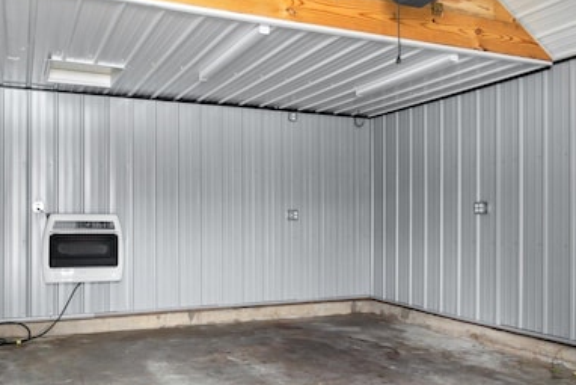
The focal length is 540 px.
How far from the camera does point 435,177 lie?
22.9ft

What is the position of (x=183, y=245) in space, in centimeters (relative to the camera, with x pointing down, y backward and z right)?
(69, -684, -137)

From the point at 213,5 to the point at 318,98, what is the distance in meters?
3.27

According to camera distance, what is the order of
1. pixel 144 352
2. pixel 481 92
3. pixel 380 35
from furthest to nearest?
pixel 481 92 → pixel 144 352 → pixel 380 35

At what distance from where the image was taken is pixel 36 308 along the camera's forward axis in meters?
5.95

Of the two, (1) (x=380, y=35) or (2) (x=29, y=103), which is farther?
(2) (x=29, y=103)

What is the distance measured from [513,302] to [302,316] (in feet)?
9.45

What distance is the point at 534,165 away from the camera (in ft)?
18.7

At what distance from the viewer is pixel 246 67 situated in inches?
215

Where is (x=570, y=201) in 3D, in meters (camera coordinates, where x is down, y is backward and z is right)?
(0.10, -5.30, 2.68)

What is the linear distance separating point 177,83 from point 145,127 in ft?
2.96

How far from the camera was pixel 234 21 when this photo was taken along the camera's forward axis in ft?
13.7

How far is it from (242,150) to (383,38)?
3.27 m

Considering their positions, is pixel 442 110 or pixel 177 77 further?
pixel 442 110

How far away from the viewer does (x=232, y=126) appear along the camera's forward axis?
7299 millimetres

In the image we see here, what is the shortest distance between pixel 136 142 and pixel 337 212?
3101 mm

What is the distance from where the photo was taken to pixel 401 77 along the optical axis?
578 cm

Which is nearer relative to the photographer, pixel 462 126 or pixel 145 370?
pixel 145 370

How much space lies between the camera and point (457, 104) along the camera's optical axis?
21.8 ft

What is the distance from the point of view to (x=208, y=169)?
7078mm

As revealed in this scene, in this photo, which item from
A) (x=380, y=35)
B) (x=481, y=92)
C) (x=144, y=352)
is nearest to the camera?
(x=380, y=35)

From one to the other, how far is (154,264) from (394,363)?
3.19m

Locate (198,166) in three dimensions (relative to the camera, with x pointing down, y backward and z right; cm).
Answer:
(-33, -701, -118)
